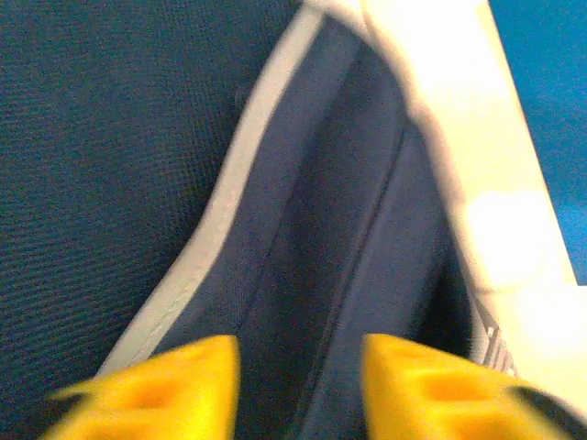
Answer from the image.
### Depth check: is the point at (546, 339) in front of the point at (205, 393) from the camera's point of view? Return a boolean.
false

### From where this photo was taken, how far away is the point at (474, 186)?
Roughly 531 millimeters.

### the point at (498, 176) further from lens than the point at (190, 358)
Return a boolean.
true

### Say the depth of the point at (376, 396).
The point at (376, 396) sits about 79 millimeters away.

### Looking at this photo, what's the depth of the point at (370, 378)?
Somewhere near 85 millimeters.

